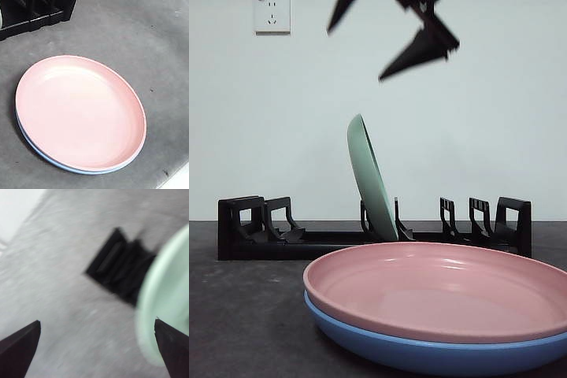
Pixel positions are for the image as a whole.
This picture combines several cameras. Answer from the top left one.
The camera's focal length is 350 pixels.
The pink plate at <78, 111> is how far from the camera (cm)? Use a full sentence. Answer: Seen from the camera, the pink plate at <78, 111> lies at a depth of 54 cm.
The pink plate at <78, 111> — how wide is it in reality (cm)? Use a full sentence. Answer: Edge to edge, the pink plate at <78, 111> spans 20 cm.
